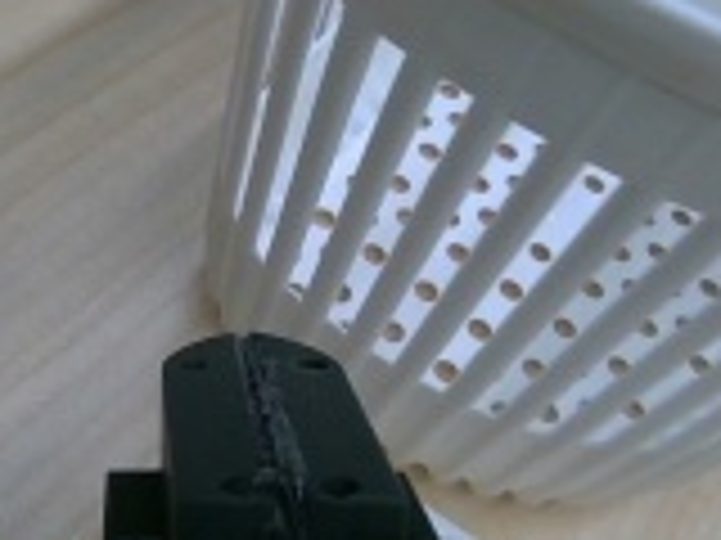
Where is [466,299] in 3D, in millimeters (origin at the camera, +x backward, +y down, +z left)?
(-124, 4, -12)

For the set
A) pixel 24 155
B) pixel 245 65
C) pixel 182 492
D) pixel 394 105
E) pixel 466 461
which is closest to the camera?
pixel 182 492

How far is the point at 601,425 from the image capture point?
14.0 cm

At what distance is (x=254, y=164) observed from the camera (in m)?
0.134

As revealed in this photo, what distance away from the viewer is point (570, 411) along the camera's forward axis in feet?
0.467

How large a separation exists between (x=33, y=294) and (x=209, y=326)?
3.2 centimetres

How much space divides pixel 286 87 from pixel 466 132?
0.026m

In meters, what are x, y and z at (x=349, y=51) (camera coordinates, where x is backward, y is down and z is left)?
(-0.107, -0.023, 0.002)

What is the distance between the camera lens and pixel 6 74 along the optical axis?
0.194 m

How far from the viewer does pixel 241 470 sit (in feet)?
0.264

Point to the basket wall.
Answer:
(466,263)

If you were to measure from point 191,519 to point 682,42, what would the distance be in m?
0.055

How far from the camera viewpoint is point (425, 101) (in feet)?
0.345

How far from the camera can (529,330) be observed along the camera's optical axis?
4.87 inches

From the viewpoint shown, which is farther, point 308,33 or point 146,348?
point 146,348

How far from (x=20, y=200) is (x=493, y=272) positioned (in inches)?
3.91

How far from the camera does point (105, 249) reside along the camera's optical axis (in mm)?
177

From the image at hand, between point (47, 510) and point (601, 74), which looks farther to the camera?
point (47, 510)
